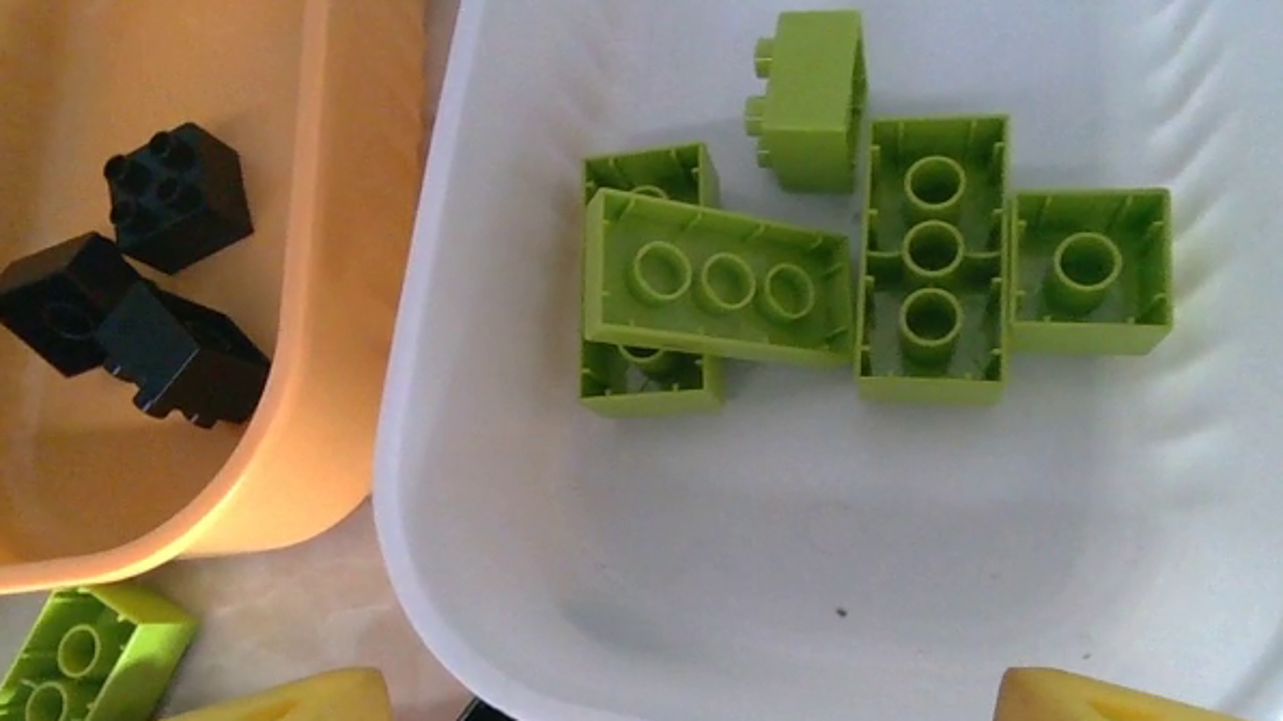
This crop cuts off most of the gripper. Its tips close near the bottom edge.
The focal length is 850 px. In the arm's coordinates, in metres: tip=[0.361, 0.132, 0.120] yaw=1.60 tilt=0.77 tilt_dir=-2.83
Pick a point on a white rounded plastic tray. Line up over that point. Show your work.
White rounded plastic tray: at (791, 586)
Spot straight below the gripper: (810, 672)
Gap right in the picture ≈ -0.004 m
Gap up in the picture ≈ 0.019 m
Picture right, in the arm's axes = (cos(yaw), sin(yaw)) = (cos(1.60), sin(1.60)) = (-0.029, 1.000)
Picture up, in the arm's axes = (-sin(yaw), cos(yaw)) = (-1.000, -0.029)
Move = gap right × picture right + gap up × picture up = -0.004 × (-0.029, 1.000) + 0.019 × (-1.000, -0.029) = (-0.019, -0.005) m
New position = tip + move = (0.361, 0.132) + (-0.019, -0.005) = (0.342, 0.127) m
Distance to move = √((-0.019)² + (-0.005)²) = 0.01965 m
Lined up to begin with (within 0.02 m)? 0.01965 < 0.02, so yes
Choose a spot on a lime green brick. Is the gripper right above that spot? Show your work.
Lime green brick: at (806, 119)
Spot straight below the gripper: (810, 672)
Gap right in the picture ≈ 0.009 m
Gap up in the picture ≈ 0.120 m
Picture right, in the arm's axes = (cos(yaw), sin(yaw)) = (cos(1.60), sin(1.60)) = (-0.029, 1.000)
Picture up, in the arm's axes = (-sin(yaw), cos(yaw)) = (-1.000, -0.029)
Move = gap right × picture right + gap up × picture up = 0.009 × (-0.029, 1.000) + 0.120 × (-1.000, -0.029) = (-0.120, 0.006) m
New position = tip + move = (0.361, 0.132) + (-0.120, 0.006) = (0.241, 0.138) m
Distance to move = √((-0.120)² + 0.006²) = 0.120 m
Lined up (within 0.02 m)? 0.120 ≥ 0.02, so no
